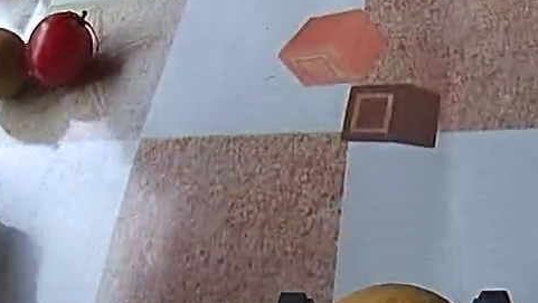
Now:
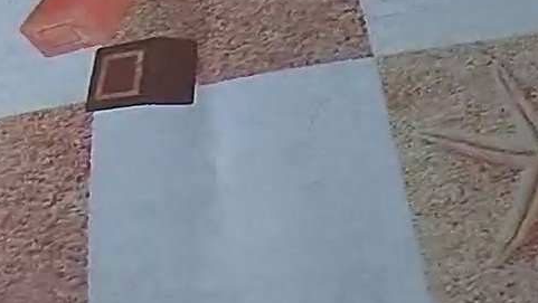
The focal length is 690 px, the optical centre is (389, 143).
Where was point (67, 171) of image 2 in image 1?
[322, 190]
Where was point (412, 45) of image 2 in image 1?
out of view
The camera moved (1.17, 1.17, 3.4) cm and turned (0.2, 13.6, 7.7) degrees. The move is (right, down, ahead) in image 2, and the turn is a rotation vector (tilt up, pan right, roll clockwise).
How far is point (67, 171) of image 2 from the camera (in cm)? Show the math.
Match in image 1: (322, 190)
Lens distortion: too large to triangulate
Depth ≈ 13.6 cm
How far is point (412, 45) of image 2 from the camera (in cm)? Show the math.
Match in image 1: out of view, so can't triangulate
Depth ≈ 15.4 cm
